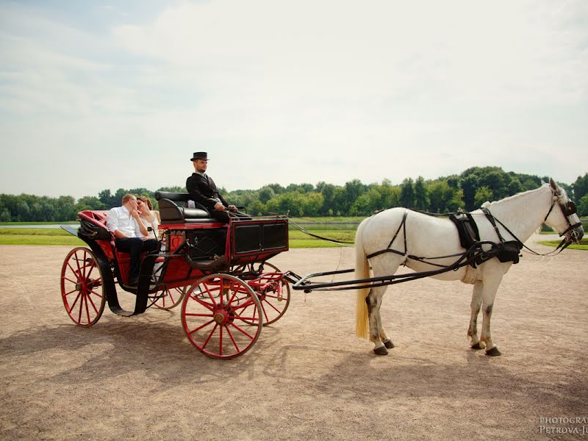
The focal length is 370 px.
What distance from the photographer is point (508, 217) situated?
5.82 metres

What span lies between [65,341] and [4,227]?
50623 mm

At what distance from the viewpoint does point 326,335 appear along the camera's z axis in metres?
6.36

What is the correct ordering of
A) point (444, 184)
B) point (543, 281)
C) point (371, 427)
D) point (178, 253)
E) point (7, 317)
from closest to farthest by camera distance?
point (371, 427)
point (178, 253)
point (7, 317)
point (543, 281)
point (444, 184)

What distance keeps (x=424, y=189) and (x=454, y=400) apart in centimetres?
5915

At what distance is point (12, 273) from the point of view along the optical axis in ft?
41.0

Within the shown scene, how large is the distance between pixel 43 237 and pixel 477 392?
33041 mm

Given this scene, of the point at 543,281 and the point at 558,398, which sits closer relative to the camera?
the point at 558,398

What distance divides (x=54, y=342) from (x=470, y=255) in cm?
653

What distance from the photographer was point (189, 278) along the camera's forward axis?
597 cm

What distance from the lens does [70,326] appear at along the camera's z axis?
6.79m

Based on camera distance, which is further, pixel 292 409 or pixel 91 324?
pixel 91 324

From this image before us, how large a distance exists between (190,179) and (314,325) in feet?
11.4

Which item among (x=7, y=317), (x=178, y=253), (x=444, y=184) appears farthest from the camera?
(x=444, y=184)

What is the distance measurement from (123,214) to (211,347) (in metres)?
2.84

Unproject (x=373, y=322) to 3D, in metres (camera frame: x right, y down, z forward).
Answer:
(1.17, 1.50, 5.54)

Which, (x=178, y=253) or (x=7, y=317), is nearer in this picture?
(x=178, y=253)

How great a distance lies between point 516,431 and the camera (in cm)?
346

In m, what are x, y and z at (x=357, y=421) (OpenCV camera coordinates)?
(0.61, 1.93, 3.59)

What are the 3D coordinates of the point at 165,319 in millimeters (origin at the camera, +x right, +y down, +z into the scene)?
(-2533, 1953, 7352)

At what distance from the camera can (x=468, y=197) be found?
59799 millimetres

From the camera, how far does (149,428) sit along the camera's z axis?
347cm

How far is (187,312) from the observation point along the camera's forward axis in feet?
28.2
